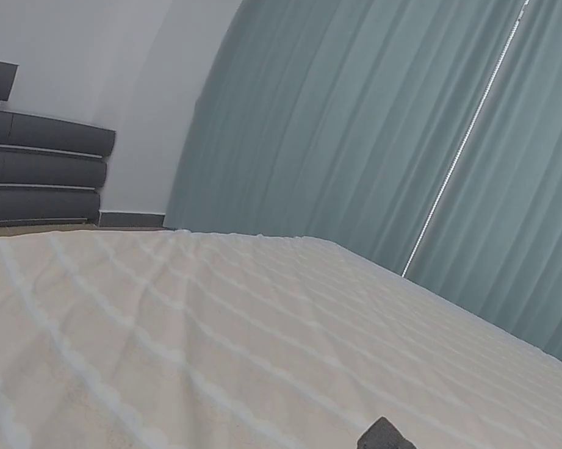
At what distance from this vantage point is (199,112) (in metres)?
2.11

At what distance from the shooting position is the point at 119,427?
19.2 centimetres

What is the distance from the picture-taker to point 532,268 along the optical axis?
111.5 centimetres

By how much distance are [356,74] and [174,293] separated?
1.55 meters

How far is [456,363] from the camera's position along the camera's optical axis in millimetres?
465

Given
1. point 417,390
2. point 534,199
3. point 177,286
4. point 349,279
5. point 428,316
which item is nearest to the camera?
point 417,390

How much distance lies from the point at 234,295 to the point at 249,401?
0.23 meters

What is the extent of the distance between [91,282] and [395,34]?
173.1cm

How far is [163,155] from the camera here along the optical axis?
2.09 m

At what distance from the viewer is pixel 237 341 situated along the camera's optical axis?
354mm

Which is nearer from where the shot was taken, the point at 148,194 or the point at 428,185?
the point at 428,185

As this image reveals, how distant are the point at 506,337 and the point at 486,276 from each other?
49.9cm

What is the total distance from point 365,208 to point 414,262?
1.188ft

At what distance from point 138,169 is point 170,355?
6.333 ft

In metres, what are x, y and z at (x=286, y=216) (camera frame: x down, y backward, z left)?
(-0.045, -1.773, -0.028)

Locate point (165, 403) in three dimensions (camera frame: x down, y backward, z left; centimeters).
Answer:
(13.4, -22.7, 10.0)

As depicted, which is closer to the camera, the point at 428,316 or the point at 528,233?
the point at 428,316

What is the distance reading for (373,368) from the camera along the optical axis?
1.237 feet

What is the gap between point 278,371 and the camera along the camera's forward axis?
1.032ft

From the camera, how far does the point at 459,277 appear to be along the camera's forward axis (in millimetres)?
1281

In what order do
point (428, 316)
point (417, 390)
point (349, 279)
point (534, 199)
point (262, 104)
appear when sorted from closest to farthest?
point (417, 390) → point (428, 316) → point (349, 279) → point (534, 199) → point (262, 104)

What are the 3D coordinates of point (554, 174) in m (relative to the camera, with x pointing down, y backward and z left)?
(-0.308, -1.102, -1.170)

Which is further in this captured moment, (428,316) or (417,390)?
(428,316)
